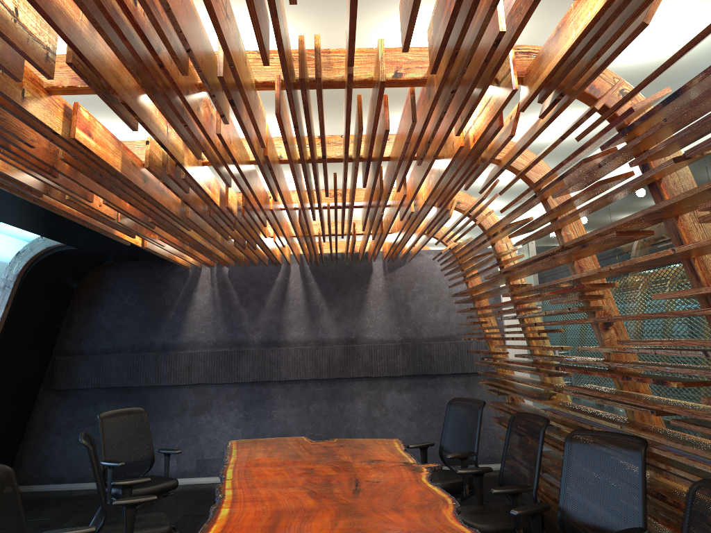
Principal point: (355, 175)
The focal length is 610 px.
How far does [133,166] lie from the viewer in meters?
4.14

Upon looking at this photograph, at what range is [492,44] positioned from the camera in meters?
2.36

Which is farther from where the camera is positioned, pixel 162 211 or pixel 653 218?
pixel 162 211

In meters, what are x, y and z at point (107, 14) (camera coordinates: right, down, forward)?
(-0.83, -0.54, 2.04)

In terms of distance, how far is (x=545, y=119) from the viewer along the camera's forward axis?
329 centimetres

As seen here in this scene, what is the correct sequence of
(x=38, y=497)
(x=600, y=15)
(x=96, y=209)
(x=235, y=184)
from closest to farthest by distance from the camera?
(x=600, y=15) < (x=96, y=209) < (x=235, y=184) < (x=38, y=497)

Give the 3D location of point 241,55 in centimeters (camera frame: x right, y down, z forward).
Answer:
(-49, -52, 264)

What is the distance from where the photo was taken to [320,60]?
8.59 feet

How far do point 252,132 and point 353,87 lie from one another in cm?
68

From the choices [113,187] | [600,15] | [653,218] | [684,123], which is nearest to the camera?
[600,15]

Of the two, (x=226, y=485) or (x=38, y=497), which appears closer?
(x=226, y=485)

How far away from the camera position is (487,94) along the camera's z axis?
10.7 feet

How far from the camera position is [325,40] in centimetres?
364

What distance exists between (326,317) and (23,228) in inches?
170

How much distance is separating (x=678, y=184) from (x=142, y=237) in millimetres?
5051

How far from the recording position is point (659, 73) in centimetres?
237

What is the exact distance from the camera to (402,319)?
8.94 meters

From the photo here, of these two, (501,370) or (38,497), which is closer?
(501,370)

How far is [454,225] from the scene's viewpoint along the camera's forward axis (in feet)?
19.6

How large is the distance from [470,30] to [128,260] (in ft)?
25.6

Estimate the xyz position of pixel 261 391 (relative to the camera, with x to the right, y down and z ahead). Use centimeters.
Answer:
(-133, 307, 862)

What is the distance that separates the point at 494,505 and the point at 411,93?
3313 mm

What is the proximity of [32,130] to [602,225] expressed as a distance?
522 centimetres
